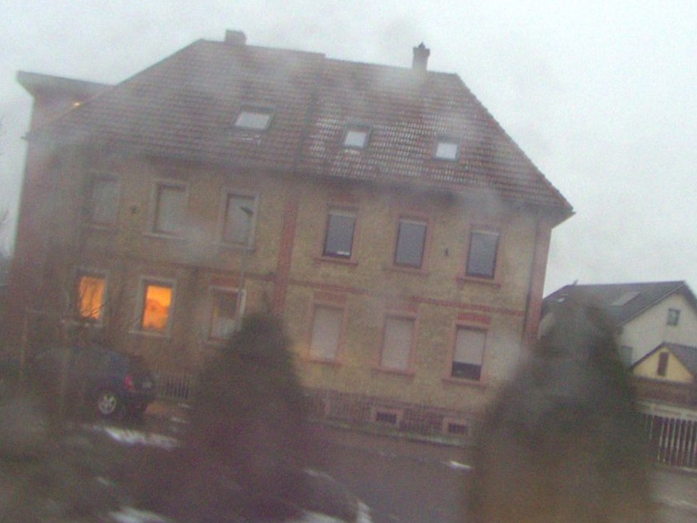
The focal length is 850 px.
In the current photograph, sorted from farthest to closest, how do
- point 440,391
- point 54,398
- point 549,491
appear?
point 440,391 → point 54,398 → point 549,491

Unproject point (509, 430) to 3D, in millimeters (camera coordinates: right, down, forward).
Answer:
(1292, 1298, 6622)

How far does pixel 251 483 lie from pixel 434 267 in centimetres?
2040

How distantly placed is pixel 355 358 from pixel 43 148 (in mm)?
15016

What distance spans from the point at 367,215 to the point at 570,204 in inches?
242

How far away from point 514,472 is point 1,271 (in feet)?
34.3

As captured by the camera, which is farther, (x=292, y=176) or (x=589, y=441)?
(x=292, y=176)

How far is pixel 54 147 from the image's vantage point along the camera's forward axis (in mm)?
27833

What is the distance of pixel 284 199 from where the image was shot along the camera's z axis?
26.9 m

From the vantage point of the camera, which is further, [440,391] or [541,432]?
[440,391]

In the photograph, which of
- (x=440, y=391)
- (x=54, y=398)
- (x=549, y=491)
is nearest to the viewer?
(x=549, y=491)

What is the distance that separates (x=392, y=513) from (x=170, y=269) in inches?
684

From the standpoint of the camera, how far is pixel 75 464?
316 inches

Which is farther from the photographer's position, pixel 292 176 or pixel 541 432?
pixel 292 176

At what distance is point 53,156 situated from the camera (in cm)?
2805

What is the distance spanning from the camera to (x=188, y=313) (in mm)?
26896

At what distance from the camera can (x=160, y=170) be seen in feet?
90.3

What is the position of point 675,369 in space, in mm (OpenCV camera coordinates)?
(16042, 5056, 40266)

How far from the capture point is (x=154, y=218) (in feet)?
90.4

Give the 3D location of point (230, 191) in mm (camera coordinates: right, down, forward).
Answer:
(-3637, -2064, 27230)

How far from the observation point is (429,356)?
2577 cm

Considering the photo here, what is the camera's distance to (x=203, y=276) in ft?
88.7

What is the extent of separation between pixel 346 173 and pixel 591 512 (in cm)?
2087
